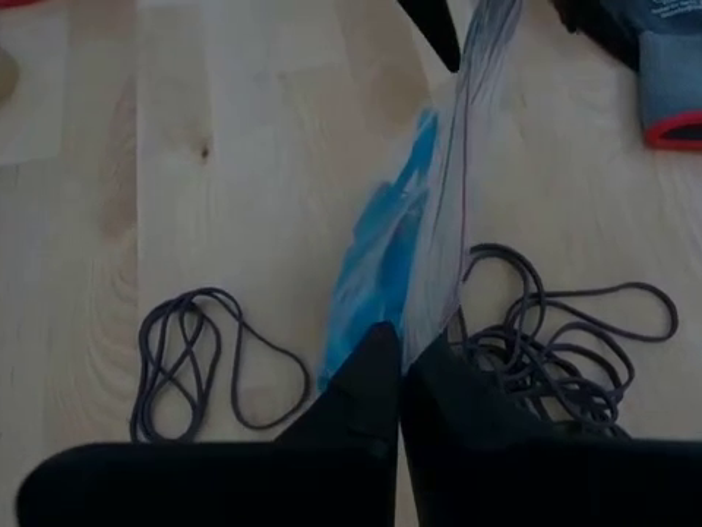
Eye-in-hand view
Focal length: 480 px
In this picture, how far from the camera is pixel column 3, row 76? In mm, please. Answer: 277 mm or so.
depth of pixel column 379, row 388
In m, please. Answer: 0.073 m or so.
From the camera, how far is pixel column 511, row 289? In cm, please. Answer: Pixel column 511, row 289 sits about 23.3 cm away.
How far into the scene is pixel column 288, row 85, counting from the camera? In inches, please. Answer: Depth: 11.2 in.
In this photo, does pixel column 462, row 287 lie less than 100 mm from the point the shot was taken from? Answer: No.
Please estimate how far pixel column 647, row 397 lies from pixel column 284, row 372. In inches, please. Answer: I get 6.5 in.
